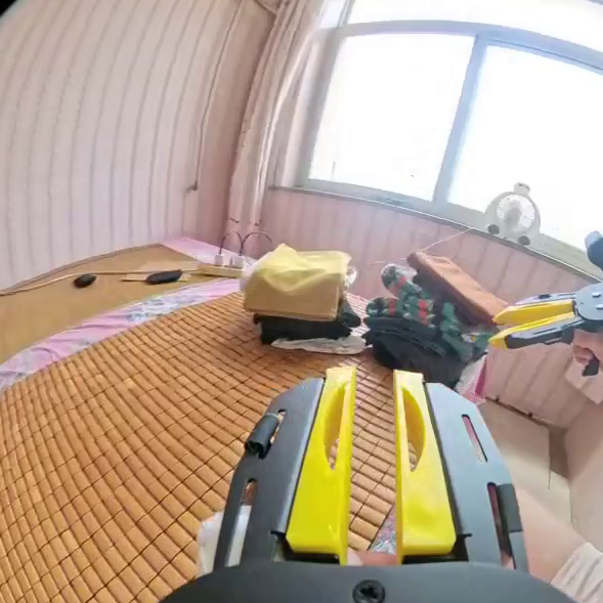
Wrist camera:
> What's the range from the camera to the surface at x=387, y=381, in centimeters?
51
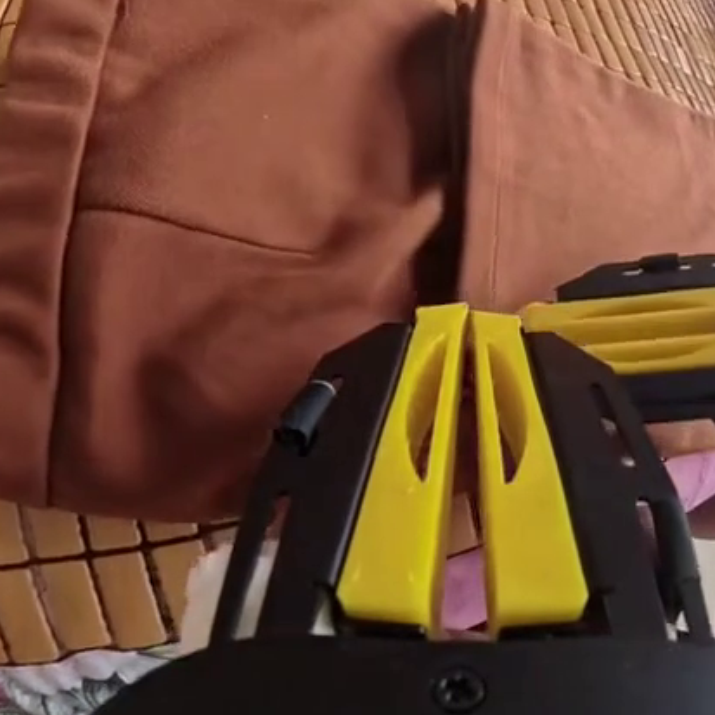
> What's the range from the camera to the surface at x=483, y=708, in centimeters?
5
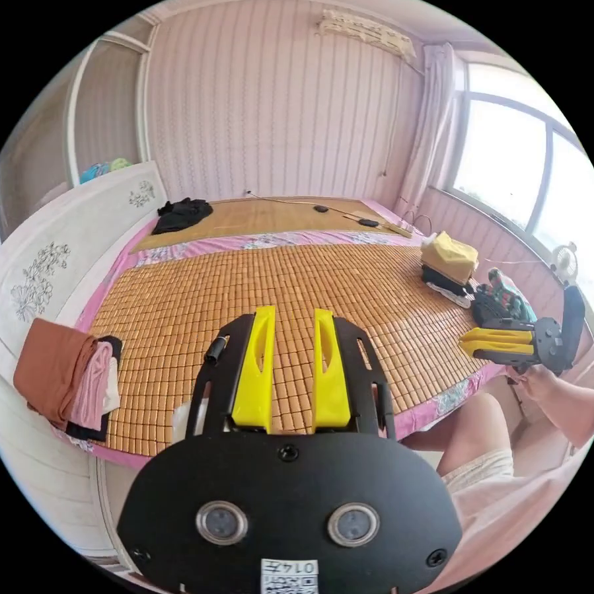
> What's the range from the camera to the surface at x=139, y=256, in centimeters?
79
